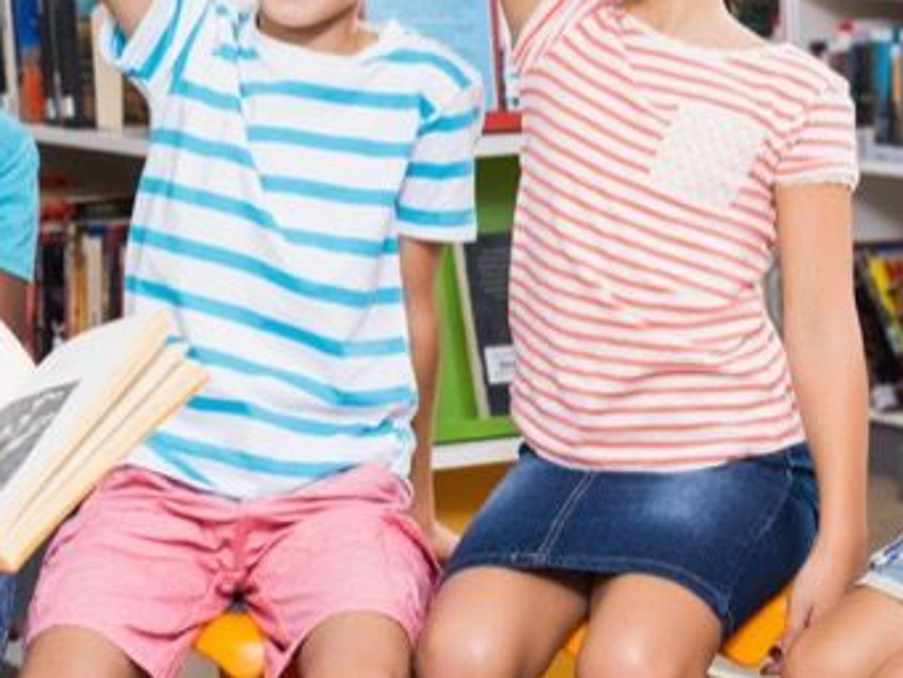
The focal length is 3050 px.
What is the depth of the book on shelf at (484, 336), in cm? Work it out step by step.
Edge pixels: (484, 232), (487, 418)
True span ≈ 20.8 cm
Span in pixels = √((487 − 484)² + (418 − 232)²) = 186 px
Distance = focal length × true span ÷ span in pixels = 3050 × 20.8 ÷ 186 = 341.1 cm
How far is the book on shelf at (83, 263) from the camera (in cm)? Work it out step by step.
Edge pixels: (58, 179), (44, 354)
True span ≈ 21.2 cm
Span in pixels = √((58 − 44)² + (354 − 179)²) = 176 px
Distance = focal length × true span ÷ span in pixels = 3050 × 21.2 ÷ 176 = 367.4 cm
